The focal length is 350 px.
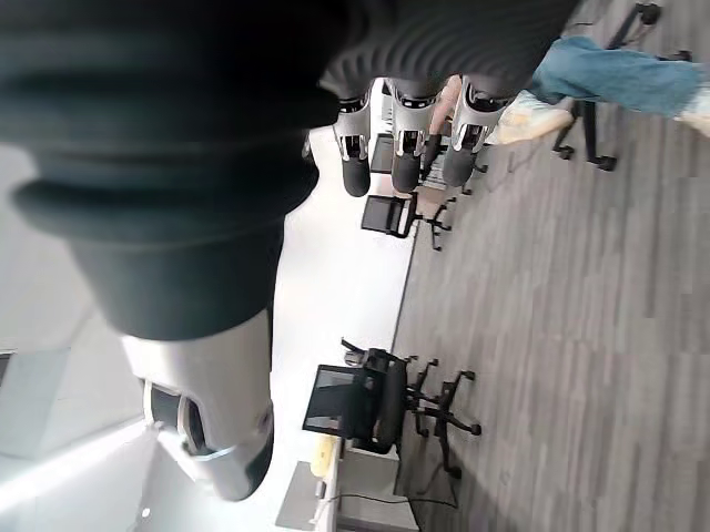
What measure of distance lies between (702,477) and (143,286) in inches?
44.25

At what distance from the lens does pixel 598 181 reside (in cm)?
128.5

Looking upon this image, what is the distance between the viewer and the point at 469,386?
70.77 inches

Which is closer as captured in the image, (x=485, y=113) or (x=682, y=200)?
(x=485, y=113)

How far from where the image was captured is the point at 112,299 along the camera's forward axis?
0.07 meters

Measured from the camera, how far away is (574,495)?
102.9cm

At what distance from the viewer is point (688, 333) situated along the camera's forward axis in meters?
0.84

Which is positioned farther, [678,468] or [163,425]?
[678,468]

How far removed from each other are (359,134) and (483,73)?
0.257 ft

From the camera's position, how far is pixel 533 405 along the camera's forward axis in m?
1.30

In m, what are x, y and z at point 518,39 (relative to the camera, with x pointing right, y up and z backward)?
(0.034, 0.046, -0.066)

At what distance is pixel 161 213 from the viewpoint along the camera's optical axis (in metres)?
0.06

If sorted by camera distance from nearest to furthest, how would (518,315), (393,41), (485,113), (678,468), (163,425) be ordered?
(393,41) < (163,425) < (485,113) < (678,468) < (518,315)

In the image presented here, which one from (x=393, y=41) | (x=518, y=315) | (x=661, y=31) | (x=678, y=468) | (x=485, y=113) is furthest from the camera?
(x=518, y=315)

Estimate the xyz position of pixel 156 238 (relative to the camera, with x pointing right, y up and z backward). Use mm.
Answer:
(-29, 7, -57)

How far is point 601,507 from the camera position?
93.5 cm

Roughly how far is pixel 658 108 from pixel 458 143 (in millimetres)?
1123

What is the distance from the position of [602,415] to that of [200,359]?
4.179 feet

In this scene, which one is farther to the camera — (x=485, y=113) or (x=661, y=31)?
(x=661, y=31)

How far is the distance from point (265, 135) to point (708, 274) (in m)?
1.17

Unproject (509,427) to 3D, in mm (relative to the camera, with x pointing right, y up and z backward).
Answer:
(682, -574, -1397)

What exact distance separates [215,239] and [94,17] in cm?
3.2

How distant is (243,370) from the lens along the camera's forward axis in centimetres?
8.0
